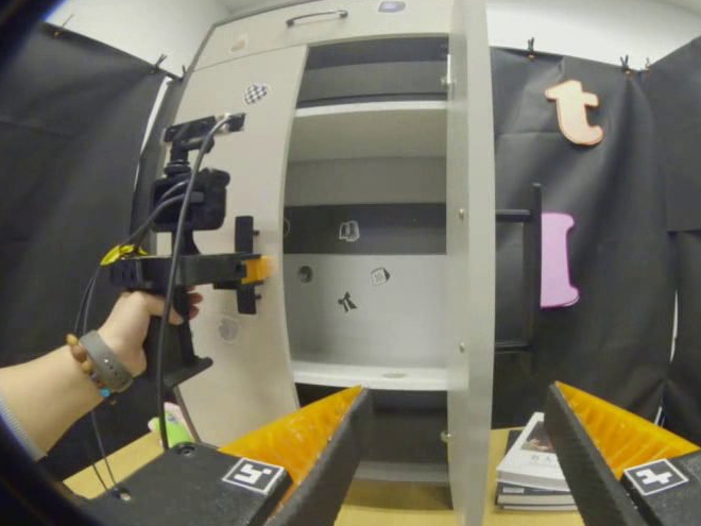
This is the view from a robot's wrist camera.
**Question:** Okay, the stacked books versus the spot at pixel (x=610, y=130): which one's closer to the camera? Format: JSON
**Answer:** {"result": "stacked books"}

